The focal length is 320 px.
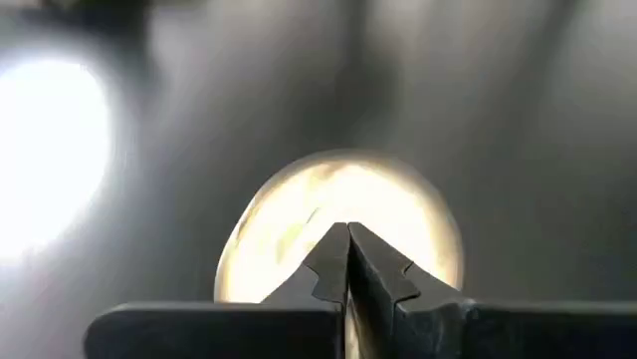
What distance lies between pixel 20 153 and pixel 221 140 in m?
0.14

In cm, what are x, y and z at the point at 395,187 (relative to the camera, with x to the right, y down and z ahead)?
(4.1, 0.3, 17.9)

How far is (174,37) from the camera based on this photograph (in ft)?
0.83

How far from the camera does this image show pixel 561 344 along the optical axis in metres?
0.04

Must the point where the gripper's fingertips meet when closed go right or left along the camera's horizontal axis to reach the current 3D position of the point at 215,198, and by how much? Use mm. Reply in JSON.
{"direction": "left", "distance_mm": 71}

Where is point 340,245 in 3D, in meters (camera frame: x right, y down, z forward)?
(0.005, 0.016, 0.085)

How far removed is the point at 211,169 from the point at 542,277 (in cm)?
18.6

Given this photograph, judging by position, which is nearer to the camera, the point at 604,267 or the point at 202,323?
the point at 202,323

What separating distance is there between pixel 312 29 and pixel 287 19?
0.02 meters

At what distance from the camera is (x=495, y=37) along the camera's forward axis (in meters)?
0.23

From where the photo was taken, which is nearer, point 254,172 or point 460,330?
point 460,330

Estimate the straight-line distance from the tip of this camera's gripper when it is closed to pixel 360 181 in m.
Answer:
0.08

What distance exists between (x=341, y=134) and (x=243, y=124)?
2.53 inches

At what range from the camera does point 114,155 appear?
206 millimetres

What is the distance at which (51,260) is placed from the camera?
0.18 meters

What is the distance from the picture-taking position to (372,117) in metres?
0.20

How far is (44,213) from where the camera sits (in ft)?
0.62

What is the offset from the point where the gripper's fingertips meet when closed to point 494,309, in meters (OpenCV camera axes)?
(0.009, -0.005, -0.074)

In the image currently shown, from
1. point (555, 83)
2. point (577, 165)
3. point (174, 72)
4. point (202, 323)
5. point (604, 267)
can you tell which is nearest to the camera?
point (202, 323)

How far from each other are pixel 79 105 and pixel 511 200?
28.8cm

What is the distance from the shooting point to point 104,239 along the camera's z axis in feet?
0.59

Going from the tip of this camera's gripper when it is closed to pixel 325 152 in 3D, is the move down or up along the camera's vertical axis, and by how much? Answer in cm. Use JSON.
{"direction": "up", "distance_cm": 3.8}

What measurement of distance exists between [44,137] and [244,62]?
146 millimetres

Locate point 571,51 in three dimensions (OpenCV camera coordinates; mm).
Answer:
(169, -89, 215)

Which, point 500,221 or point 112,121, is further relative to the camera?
point 112,121

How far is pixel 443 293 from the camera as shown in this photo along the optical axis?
62 mm

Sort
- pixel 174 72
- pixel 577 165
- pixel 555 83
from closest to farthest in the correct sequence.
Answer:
pixel 577 165
pixel 555 83
pixel 174 72
